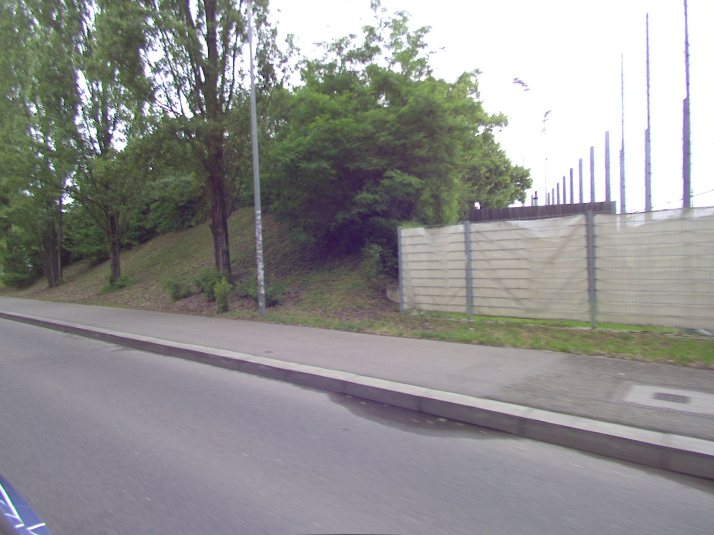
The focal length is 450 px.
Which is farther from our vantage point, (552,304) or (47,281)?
(47,281)

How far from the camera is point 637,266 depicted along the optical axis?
7.95m

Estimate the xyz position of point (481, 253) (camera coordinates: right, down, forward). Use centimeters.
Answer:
(272, -30, 974)

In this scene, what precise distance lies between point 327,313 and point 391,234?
476 centimetres

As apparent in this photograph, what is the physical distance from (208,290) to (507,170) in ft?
75.4

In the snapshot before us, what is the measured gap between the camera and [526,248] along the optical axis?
9.11m

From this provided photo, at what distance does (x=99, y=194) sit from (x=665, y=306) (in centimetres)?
2379

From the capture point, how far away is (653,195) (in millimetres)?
11743

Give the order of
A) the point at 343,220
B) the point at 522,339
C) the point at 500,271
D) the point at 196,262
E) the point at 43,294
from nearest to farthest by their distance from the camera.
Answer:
the point at 522,339, the point at 500,271, the point at 343,220, the point at 196,262, the point at 43,294

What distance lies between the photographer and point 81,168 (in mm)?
21320

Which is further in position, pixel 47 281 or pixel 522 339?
pixel 47 281

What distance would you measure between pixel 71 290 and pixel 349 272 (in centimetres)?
2064

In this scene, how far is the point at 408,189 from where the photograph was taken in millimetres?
13544

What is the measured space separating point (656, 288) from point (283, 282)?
9768 millimetres

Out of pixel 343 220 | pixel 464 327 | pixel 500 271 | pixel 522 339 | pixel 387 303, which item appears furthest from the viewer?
pixel 343 220

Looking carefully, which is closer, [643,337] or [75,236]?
[643,337]

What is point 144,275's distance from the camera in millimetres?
23328

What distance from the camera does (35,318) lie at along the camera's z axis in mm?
13648

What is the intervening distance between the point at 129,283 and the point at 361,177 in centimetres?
1405

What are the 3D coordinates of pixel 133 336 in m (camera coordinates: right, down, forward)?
(-4.59, 1.38, 9.09)

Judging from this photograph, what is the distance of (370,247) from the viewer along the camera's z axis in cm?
1443

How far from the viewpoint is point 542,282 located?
9.01 meters

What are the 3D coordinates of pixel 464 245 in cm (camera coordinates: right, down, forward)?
(242, -48, 997)
